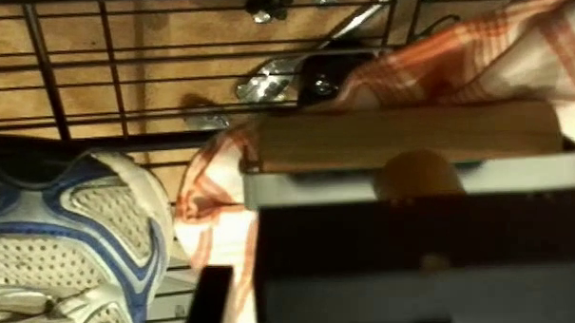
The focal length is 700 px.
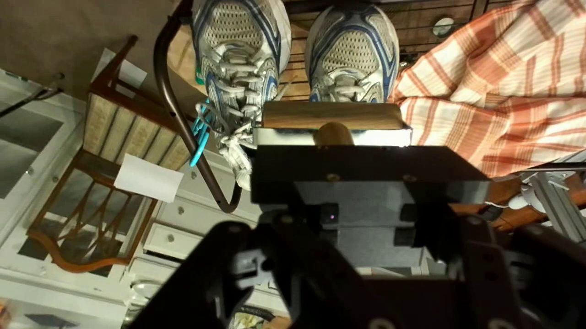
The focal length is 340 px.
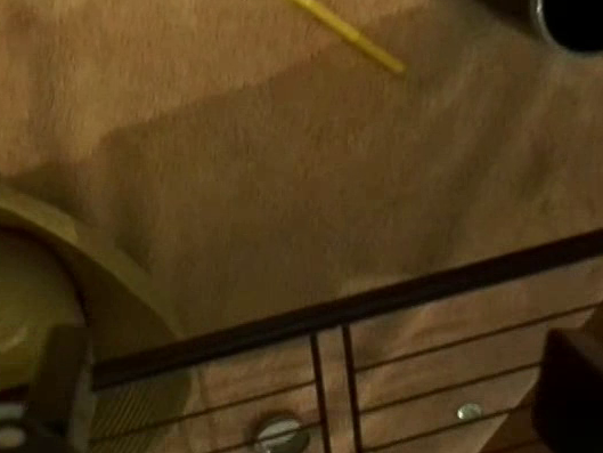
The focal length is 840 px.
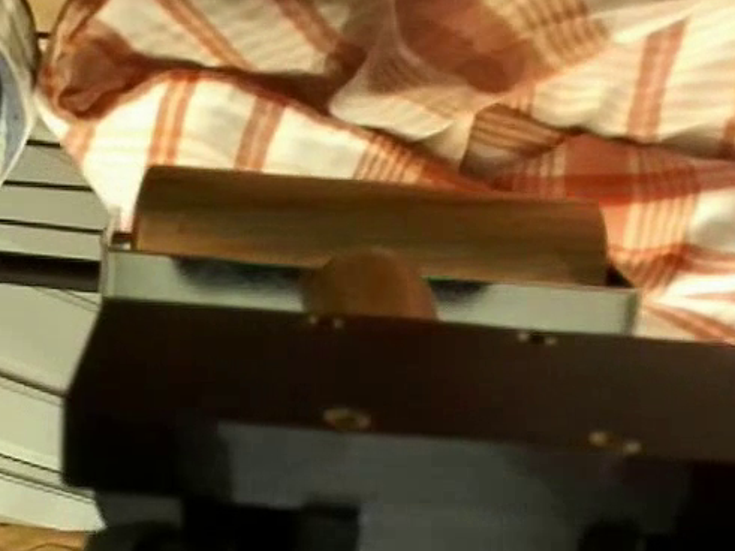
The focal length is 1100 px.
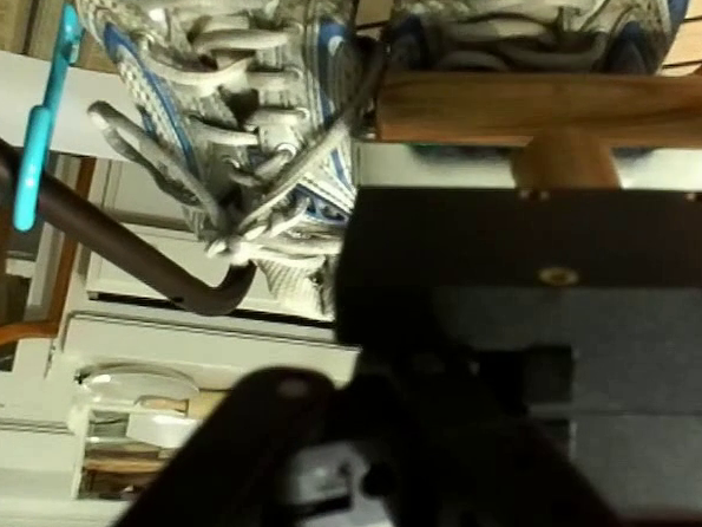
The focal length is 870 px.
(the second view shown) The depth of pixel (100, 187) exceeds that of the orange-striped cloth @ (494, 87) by 53 inches.
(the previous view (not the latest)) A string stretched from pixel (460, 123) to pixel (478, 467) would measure 9 inches.
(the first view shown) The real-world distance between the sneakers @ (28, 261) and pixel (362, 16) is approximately 18 inches.
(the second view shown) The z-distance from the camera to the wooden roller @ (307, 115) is 8 inches.
